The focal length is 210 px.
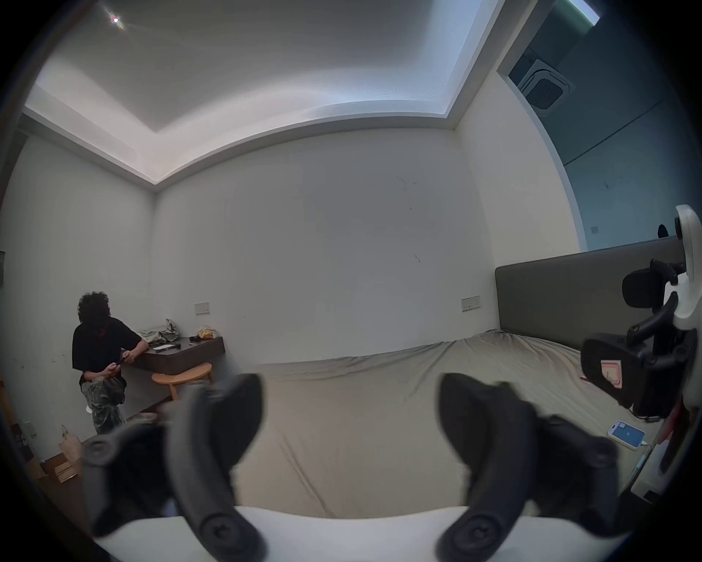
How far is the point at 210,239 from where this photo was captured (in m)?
1.501

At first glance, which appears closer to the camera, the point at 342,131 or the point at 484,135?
the point at 484,135

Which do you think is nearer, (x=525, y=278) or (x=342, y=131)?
(x=525, y=278)

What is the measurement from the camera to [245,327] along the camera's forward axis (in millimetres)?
1465

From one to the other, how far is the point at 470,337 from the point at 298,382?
4.190 ft

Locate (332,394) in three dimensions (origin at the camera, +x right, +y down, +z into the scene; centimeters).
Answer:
(-8.9, 54.8, 90.9)

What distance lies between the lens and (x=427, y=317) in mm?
1434

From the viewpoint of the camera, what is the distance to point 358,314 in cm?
144.7

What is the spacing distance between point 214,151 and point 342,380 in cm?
213.2

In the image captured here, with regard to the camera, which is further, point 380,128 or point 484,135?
point 380,128

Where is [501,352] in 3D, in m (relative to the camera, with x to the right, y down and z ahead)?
(0.887, 0.415, 0.975)

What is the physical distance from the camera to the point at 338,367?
1.266 meters

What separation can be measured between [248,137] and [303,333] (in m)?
1.721

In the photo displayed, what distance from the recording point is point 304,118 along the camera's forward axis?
142.4cm

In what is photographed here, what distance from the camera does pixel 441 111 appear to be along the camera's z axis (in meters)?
1.387

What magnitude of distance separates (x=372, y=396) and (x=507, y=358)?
0.770 meters

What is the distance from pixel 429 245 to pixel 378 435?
1275mm

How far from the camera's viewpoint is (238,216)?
59.10 inches

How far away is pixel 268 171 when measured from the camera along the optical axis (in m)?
1.511

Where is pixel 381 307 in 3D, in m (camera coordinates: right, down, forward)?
(0.215, 0.178, 1.445)

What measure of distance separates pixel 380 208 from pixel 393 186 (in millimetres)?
224
